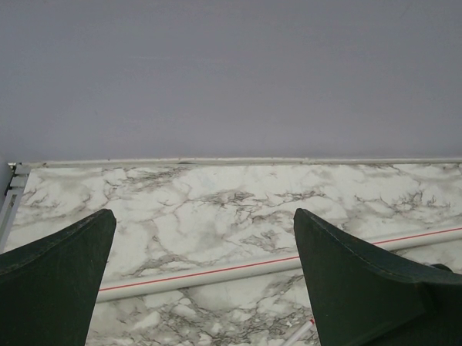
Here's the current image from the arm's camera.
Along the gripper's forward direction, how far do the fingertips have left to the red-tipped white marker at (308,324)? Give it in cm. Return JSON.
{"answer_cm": 4.1}
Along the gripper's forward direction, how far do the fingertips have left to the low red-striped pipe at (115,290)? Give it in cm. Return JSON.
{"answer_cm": 8.2}
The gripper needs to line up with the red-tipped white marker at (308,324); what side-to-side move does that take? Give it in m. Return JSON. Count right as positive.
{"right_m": 0.146}
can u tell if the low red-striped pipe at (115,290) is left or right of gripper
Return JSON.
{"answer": "left"}
